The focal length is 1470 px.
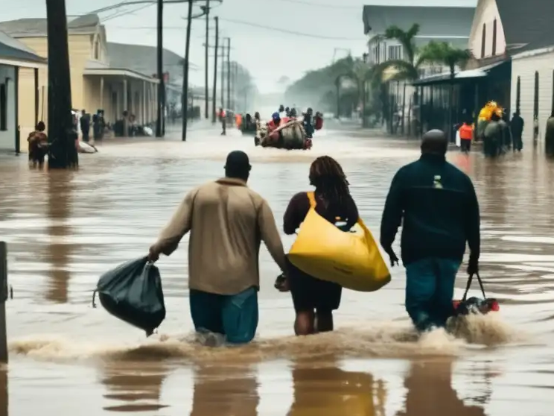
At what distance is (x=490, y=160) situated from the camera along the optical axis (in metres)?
41.7

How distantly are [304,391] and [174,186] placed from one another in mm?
19651

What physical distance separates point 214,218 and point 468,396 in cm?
221

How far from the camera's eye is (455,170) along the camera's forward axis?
1003 centimetres

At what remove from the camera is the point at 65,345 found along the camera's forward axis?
9.83 meters

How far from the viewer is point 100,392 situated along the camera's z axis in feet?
27.0

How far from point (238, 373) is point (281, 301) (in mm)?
3733

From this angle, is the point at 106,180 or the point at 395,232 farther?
the point at 106,180

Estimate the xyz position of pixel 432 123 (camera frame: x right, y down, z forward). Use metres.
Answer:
(7.67, -4.18, 72.81)

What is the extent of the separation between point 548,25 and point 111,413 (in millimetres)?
58647

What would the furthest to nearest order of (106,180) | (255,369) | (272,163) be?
(272,163)
(106,180)
(255,369)

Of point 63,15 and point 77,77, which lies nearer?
point 63,15

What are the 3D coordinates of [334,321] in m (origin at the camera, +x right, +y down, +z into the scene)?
(0.44, 0.86, 11.21)

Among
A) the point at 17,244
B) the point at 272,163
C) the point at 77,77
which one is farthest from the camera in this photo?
the point at 77,77

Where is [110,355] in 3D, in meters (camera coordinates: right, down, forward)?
(-1.09, 0.96, 9.63)

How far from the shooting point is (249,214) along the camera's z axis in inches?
373

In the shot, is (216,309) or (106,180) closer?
(216,309)

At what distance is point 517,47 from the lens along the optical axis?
63.6 meters

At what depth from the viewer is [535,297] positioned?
1251 centimetres

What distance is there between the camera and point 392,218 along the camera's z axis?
989cm

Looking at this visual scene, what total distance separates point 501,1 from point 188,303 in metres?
55.8

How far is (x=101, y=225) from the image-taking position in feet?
63.0

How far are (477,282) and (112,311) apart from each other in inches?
197
